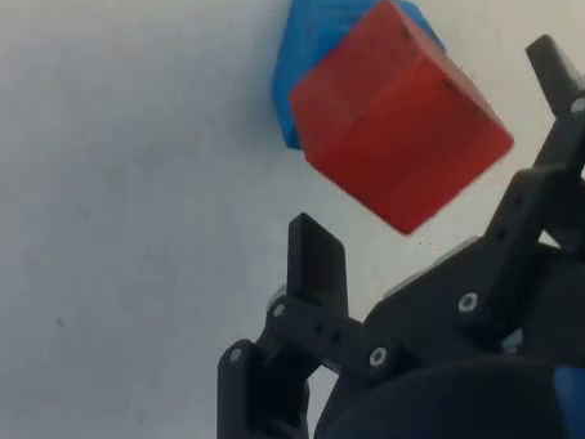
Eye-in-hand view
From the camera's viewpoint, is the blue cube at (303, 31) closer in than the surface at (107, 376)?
Yes

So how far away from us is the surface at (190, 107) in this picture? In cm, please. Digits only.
33.4

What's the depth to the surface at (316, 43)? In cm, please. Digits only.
27.1

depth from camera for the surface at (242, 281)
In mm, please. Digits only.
393

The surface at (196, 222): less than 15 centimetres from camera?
No

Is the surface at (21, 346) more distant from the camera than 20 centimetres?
Yes

